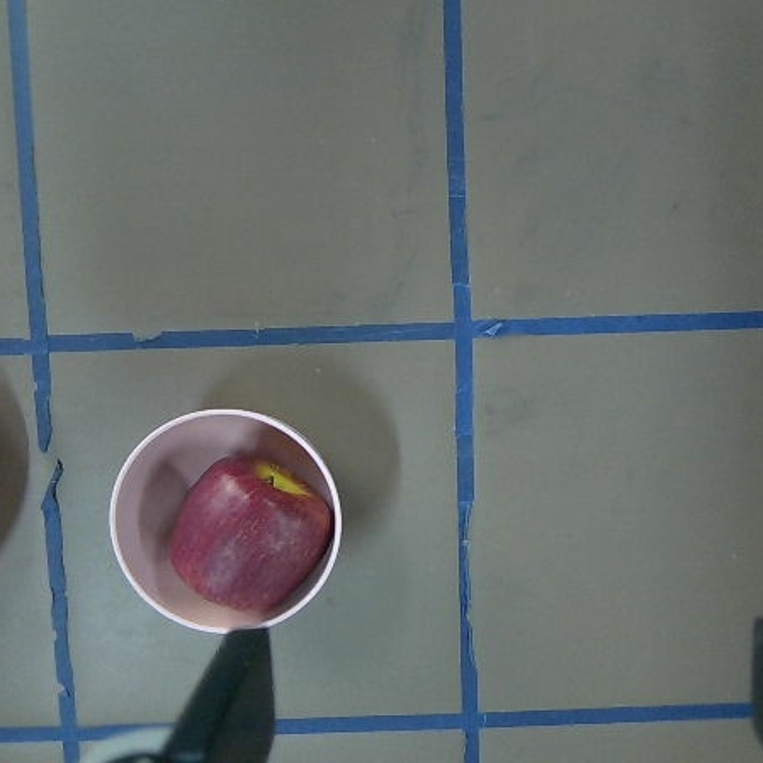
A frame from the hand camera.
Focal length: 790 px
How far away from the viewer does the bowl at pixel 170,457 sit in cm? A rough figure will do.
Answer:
approx. 44 cm
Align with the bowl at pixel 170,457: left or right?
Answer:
left
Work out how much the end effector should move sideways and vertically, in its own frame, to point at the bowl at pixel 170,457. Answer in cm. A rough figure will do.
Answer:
17 cm left, 3 cm down
